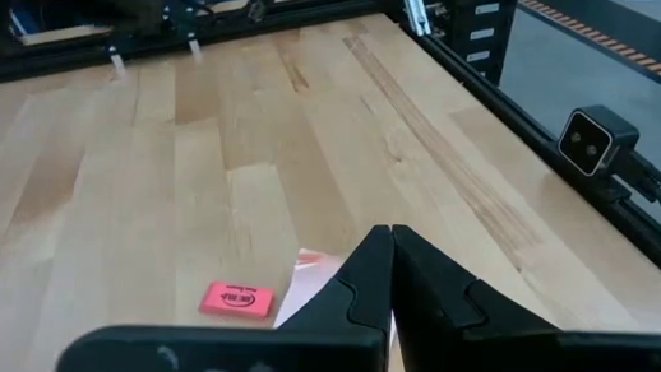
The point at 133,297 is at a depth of 0.302 m.
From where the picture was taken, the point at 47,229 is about 0.360 m away.
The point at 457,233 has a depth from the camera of 0.321 m.
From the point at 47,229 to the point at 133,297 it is 0.123 m.
